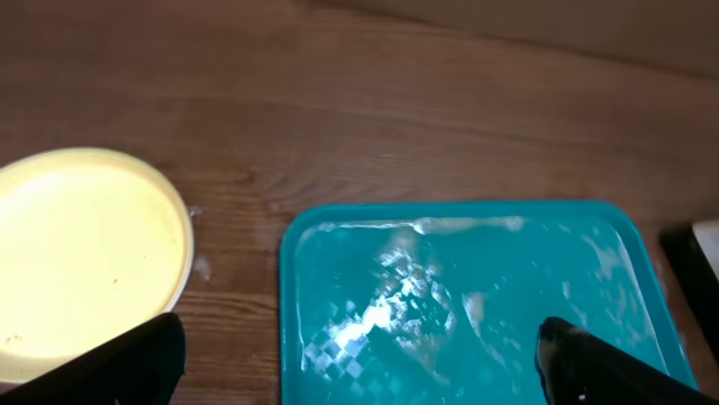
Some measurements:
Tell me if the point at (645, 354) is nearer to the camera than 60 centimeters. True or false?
True

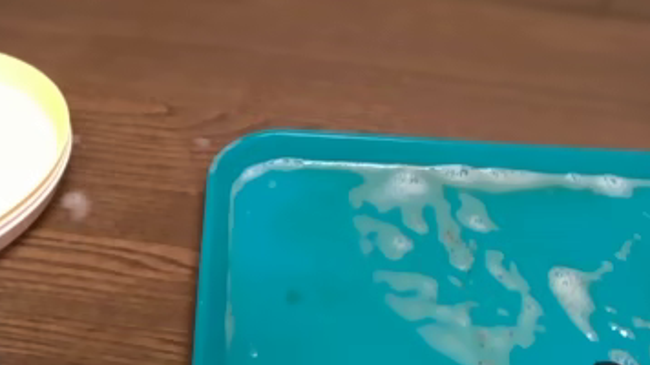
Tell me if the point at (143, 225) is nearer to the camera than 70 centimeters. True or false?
True

